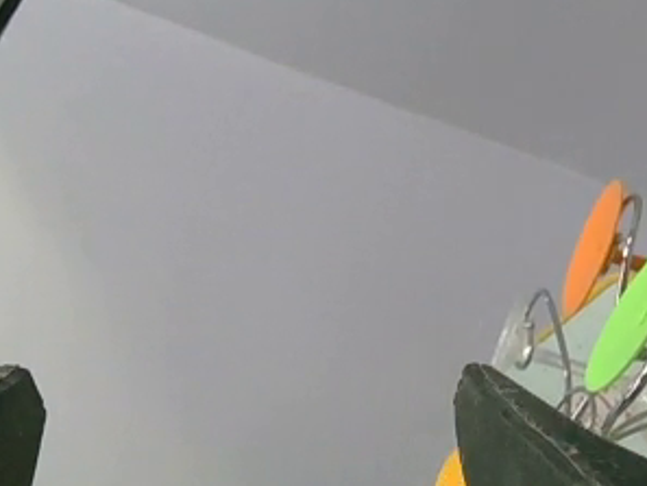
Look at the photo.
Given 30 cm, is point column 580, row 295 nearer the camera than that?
Nope
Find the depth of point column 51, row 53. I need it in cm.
104.2 cm
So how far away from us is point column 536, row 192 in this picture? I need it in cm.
107.9 cm
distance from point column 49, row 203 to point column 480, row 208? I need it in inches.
20.2 in
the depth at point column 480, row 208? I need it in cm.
105.7 cm
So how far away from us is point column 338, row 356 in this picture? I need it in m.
0.952 m
